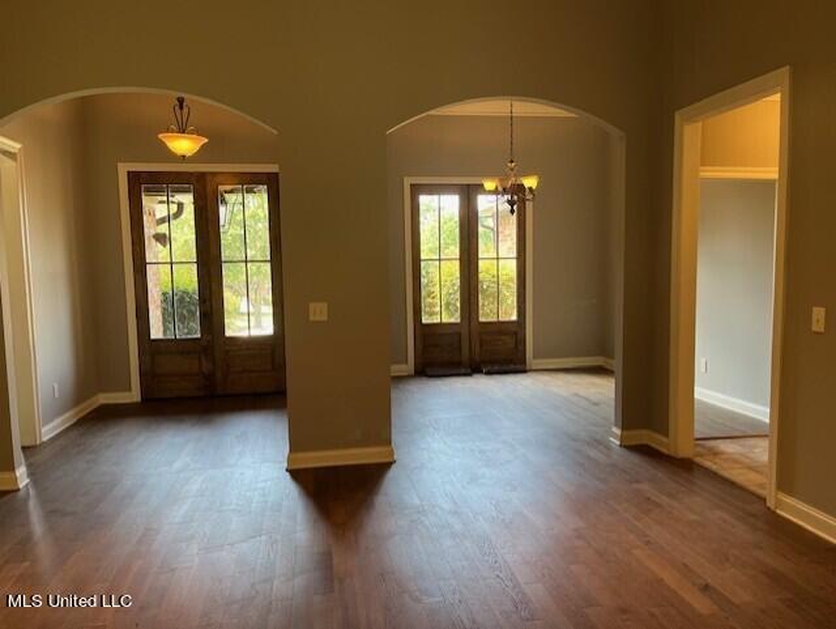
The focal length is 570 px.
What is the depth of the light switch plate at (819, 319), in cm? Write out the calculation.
Edges: (819, 306), (817, 333)
True span ≈ 13.9 cm
Span in pixels = sqrt((819 - 817)^2 + (333 - 306)^2) = 27 px
Depth = focal length * true span / span in pixels = 570 * 13.9 / 27 = 293.4 cm
